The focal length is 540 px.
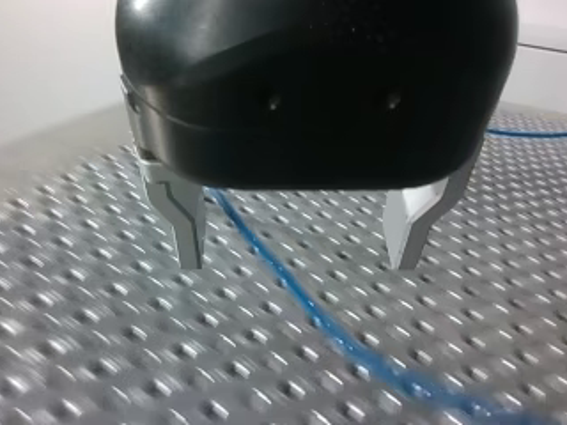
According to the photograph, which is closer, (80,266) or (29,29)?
(80,266)

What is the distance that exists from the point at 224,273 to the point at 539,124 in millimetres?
471

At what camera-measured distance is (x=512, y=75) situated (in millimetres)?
1074

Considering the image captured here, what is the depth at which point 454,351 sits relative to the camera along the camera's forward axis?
0.21 m

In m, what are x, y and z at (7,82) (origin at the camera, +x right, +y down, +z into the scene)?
(-0.756, -0.358, 1.462)

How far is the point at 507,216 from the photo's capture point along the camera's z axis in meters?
0.35

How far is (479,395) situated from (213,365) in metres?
0.09

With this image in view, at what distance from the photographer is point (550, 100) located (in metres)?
1.06

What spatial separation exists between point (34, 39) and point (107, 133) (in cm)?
119.4

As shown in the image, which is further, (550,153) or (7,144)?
(550,153)

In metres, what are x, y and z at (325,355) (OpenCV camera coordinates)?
(0.015, 0.053, 0.199)

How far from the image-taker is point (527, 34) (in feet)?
3.58

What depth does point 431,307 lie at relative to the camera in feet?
0.78

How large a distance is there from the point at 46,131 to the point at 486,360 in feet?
0.99

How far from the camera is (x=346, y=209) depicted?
32.0 cm

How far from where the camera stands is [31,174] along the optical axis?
0.30 metres

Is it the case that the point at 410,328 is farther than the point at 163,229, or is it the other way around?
the point at 163,229
